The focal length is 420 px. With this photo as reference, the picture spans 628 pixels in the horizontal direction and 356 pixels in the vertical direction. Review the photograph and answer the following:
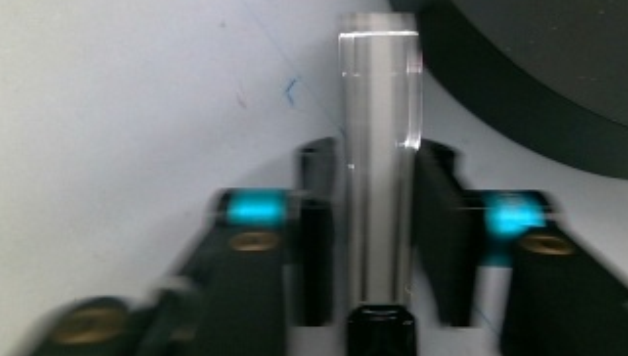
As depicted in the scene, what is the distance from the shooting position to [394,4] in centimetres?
11.8

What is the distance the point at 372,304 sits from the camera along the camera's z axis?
0.084m

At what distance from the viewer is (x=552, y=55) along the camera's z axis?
0.379 ft

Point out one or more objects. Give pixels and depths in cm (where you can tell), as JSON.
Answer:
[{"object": "clear plastic bar", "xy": [382, 116]}, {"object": "black oval tray", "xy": [527, 106], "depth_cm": 9.5}]

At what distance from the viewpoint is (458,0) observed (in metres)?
0.120

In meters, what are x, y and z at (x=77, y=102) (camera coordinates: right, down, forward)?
(-0.067, -0.021, 0.121)

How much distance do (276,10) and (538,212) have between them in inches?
3.61

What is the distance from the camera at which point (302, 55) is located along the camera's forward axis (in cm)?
12.1

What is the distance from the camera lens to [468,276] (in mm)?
74

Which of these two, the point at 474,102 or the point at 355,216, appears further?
the point at 474,102

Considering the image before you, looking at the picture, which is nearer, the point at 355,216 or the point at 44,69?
the point at 355,216

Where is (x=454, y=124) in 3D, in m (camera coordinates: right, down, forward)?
(0.039, -0.015, 0.114)

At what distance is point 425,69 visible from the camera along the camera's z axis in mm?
117

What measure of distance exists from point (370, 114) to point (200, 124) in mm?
54

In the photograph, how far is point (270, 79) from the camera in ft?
0.394

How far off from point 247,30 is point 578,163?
0.098 meters
